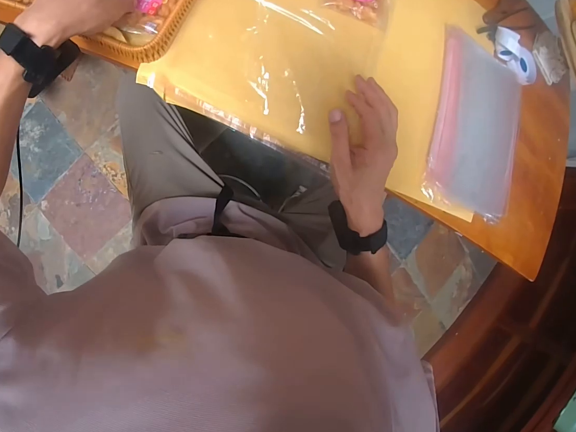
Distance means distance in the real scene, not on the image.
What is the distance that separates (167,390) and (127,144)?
1.627ft

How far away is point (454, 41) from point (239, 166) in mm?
835

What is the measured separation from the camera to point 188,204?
1.683 ft

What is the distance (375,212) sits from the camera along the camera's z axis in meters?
0.389

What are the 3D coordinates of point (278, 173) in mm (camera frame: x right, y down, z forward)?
(-31, -148, 1115)

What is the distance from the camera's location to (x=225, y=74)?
350 mm

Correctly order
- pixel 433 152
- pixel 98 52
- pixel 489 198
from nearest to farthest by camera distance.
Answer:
pixel 98 52 < pixel 433 152 < pixel 489 198

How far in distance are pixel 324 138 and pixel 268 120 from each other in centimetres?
7.4

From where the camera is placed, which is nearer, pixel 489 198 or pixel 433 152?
pixel 433 152

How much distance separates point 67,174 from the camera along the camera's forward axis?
954 mm

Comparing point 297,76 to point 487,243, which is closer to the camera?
point 297,76

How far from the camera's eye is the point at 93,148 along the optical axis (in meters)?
0.967

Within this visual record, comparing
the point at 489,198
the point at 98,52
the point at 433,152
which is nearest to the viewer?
the point at 98,52

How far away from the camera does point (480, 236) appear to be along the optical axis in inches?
19.00

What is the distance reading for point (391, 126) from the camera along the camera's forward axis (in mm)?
357

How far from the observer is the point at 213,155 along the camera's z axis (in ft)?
3.535

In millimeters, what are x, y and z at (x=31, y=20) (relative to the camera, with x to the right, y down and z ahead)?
(-190, -152, 153)

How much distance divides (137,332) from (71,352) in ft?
0.178

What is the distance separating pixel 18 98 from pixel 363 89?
36.6cm

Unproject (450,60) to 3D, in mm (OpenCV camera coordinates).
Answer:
(273, -221, 415)

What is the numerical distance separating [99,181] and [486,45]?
47.03 inches

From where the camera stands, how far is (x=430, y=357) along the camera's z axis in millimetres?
1438
